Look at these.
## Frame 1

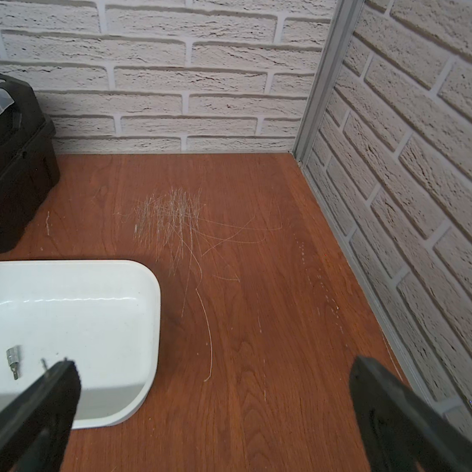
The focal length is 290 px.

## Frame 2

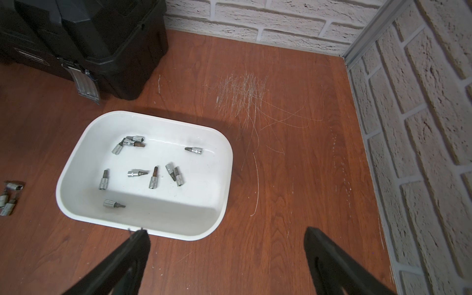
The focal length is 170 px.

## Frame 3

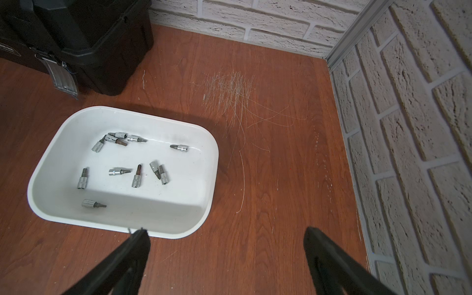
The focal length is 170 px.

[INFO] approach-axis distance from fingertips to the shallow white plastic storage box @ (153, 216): 13.4 cm
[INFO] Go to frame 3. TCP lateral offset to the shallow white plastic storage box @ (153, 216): 12.6 cm left
